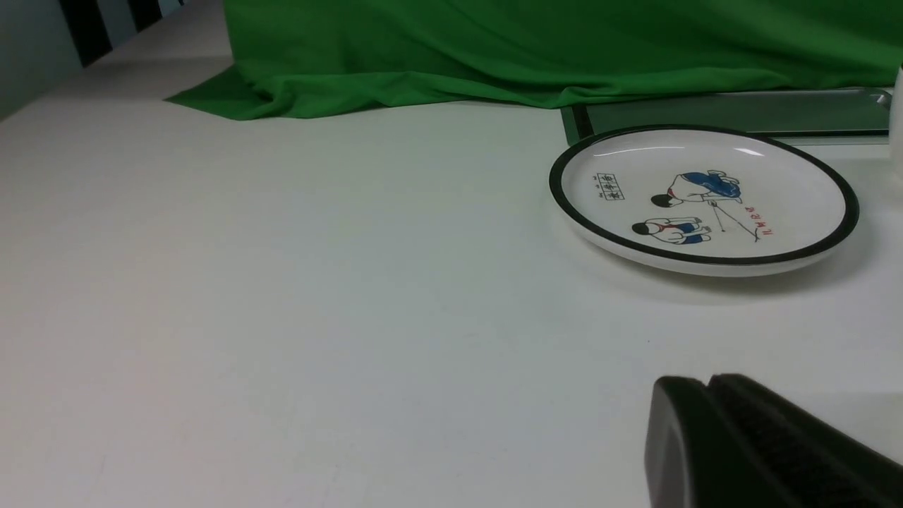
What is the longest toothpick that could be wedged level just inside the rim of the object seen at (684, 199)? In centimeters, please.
17.6 cm
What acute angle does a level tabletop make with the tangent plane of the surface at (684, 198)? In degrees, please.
1°
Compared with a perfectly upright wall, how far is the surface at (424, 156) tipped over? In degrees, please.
90°
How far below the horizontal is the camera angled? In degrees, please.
34°
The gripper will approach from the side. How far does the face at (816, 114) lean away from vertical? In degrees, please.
90°
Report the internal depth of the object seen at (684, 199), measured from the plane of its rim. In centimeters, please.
1.7 cm
